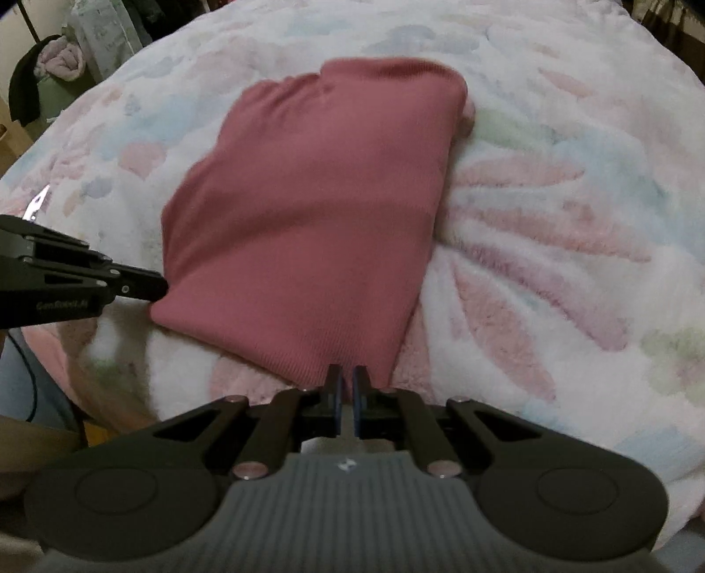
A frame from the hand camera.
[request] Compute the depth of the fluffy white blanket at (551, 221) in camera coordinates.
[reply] around 18.0 cm
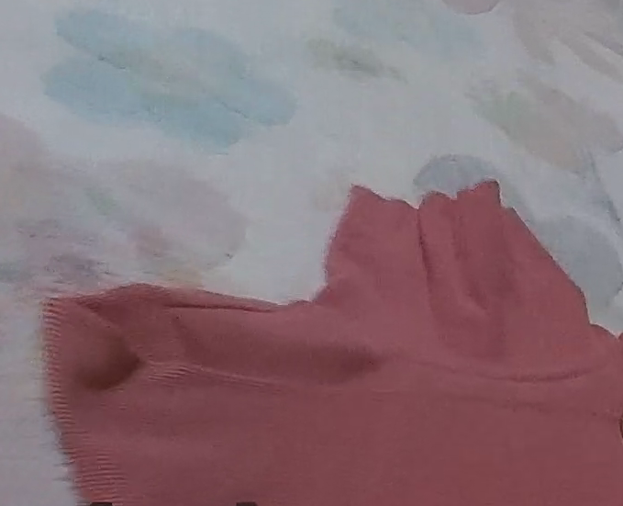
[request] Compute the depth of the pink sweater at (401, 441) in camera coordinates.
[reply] around 26.1 cm
